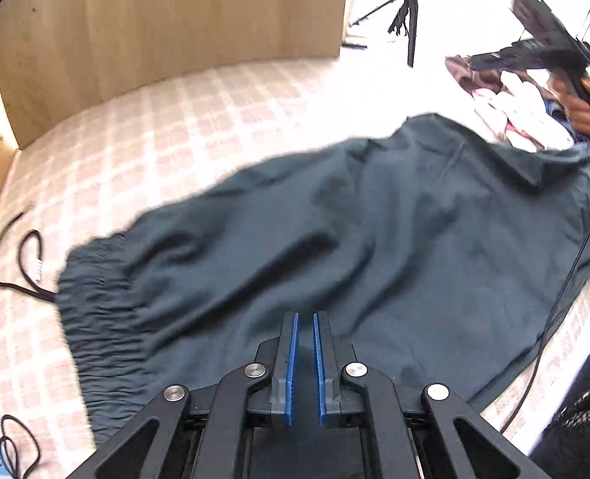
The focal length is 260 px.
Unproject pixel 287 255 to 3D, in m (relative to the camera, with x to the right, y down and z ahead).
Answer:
(-0.004, 0.010, 0.157)

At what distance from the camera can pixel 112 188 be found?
0.239 meters

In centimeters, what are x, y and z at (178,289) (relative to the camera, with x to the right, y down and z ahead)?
(-7.1, 3.0, 14.8)

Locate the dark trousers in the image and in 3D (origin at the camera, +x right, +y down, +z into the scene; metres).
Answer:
(354,250), at (0.038, 0.007, 0.167)

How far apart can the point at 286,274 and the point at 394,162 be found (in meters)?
0.138

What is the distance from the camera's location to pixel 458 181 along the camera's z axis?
0.208 m

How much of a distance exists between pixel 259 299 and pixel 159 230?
8.3cm

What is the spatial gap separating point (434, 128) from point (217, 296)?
0.867ft

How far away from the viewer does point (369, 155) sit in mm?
218

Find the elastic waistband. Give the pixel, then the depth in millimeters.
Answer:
[98,310], 135 millimeters

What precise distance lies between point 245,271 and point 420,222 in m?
0.131

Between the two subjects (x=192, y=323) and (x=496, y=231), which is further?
(x=496, y=231)

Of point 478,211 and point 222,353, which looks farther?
point 478,211

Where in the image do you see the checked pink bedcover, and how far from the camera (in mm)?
(149, 139), 276 mm

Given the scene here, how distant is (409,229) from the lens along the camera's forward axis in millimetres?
178

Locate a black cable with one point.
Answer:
(21, 288)

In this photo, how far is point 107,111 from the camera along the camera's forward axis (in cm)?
30.5

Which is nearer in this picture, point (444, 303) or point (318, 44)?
point (444, 303)

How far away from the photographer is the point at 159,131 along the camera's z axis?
0.284 m

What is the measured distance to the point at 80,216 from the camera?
0.220 meters

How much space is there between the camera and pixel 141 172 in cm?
25.0
